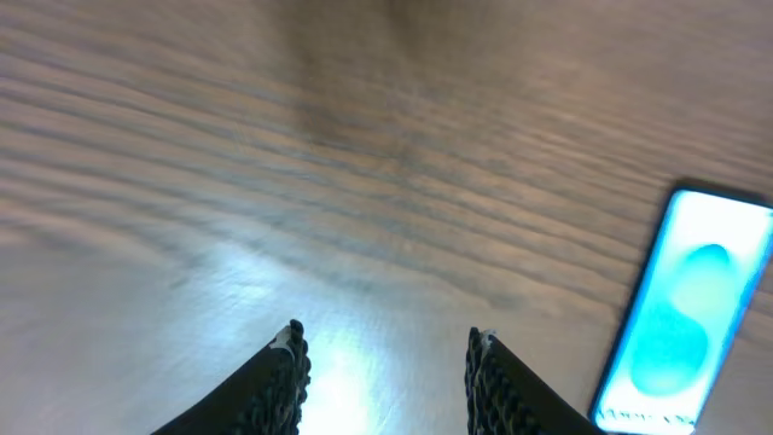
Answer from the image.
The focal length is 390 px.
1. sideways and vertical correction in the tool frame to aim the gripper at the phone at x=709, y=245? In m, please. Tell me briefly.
You'd move 0.18 m right and 0.04 m down.
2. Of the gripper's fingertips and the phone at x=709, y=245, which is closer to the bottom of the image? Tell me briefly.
The gripper's fingertips are nearer the bottom of the image than the phone at x=709, y=245.
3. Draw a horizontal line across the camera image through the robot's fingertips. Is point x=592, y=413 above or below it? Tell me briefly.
In the camera image, point x=592, y=413 is below the robot's fingertips.
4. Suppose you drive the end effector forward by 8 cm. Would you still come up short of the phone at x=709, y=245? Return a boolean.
true
